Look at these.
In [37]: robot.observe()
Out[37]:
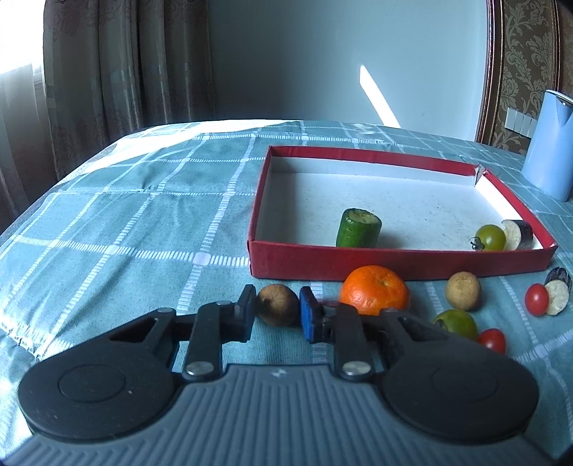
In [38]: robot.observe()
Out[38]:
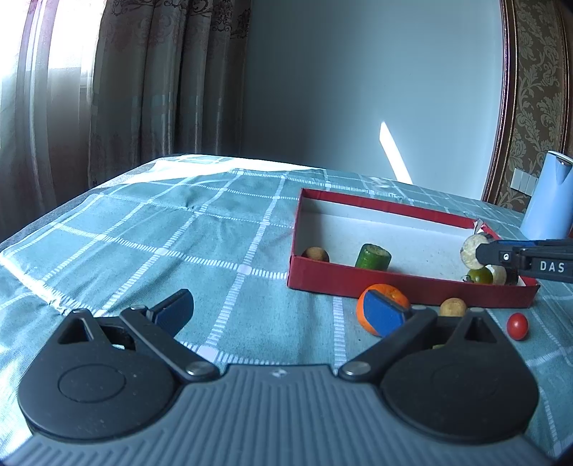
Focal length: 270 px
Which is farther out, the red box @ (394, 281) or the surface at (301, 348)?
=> red box @ (394, 281)
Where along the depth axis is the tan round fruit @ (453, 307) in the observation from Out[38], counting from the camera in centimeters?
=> 18.5
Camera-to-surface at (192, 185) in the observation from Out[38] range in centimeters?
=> 43.0
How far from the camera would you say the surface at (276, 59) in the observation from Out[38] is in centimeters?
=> 108.5
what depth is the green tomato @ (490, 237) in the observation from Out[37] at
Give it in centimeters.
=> 18.3
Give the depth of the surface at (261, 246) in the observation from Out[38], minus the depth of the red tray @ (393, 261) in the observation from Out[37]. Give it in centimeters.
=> 12.4
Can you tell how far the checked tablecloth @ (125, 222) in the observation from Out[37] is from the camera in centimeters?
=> 23.5
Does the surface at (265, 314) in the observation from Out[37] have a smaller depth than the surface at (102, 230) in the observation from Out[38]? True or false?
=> true
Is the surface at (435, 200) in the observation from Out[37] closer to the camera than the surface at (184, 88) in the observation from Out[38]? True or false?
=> true
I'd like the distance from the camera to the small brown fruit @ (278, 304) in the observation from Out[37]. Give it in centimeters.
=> 13.8
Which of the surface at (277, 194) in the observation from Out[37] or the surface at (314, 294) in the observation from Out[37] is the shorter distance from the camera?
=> surface at (314, 294) in the observation from Out[37]
